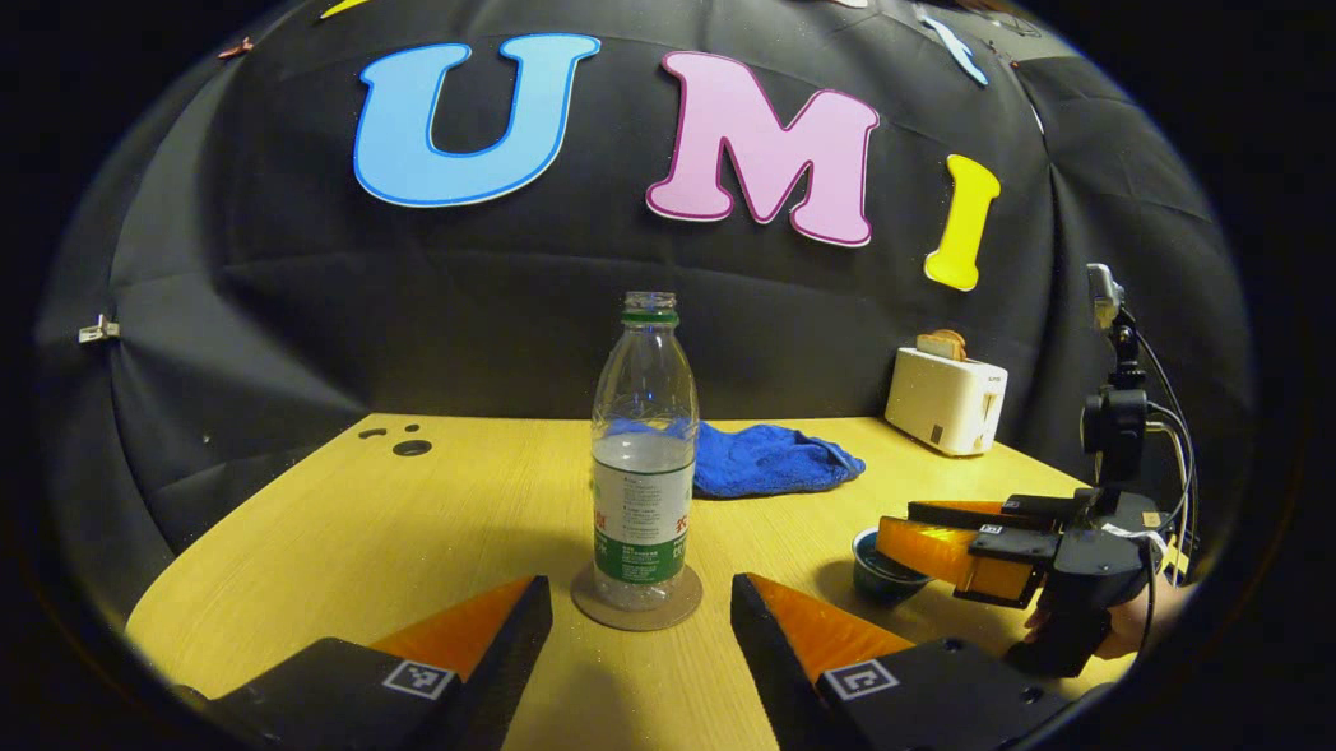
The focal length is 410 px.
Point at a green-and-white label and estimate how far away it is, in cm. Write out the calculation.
Pixel: (639, 513)
Endpoints: (594, 522), (687, 522)
Apparent span = 687 - 594 = 93 px
Actual span ~ 5.5 cm
Distance = focal length * actual span / apparent span = 410 * 5.5 / 93 = 24.2 cm
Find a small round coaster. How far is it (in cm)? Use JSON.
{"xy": [667, 615], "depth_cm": 24.5}
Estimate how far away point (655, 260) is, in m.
0.510
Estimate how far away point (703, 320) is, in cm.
56.5
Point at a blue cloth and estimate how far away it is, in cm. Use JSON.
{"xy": [759, 462], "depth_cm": 47.6}
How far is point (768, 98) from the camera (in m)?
0.407
